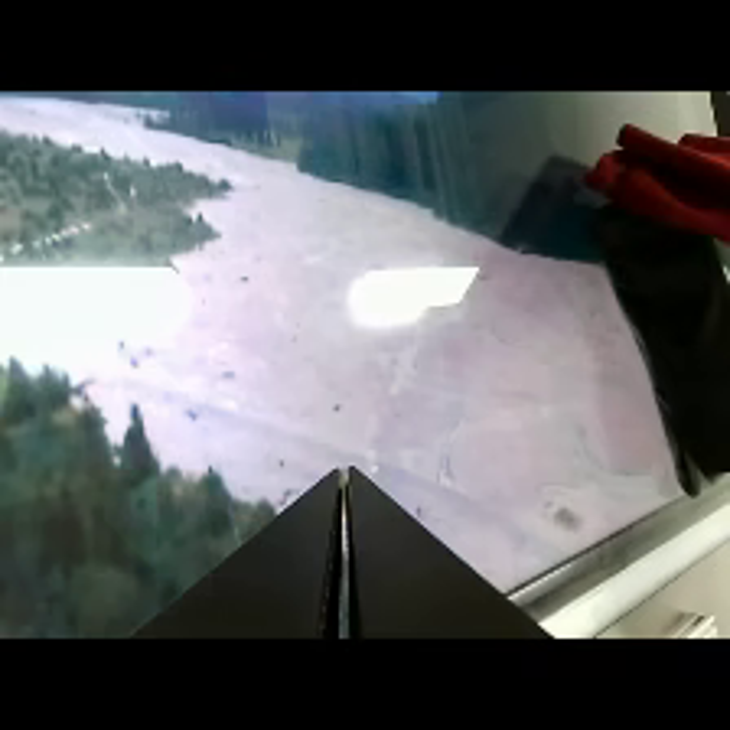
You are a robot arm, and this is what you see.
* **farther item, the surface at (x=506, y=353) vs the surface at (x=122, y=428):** the surface at (x=506, y=353)
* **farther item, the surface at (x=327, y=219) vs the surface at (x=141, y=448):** the surface at (x=327, y=219)
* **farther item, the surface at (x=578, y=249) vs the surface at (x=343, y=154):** the surface at (x=578, y=249)
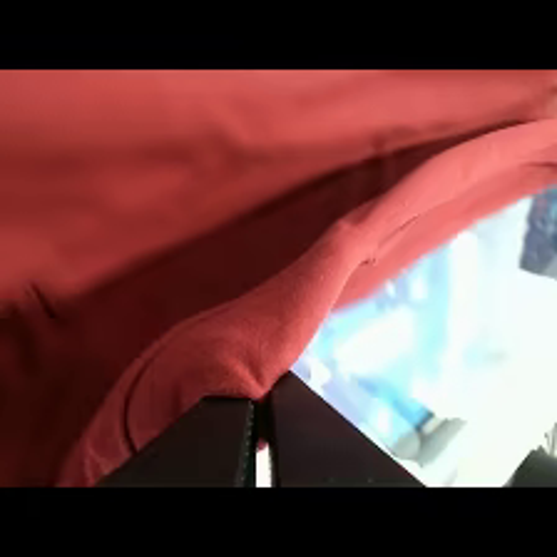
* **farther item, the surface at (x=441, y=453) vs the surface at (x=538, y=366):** the surface at (x=538, y=366)
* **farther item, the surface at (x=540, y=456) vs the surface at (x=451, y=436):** the surface at (x=540, y=456)
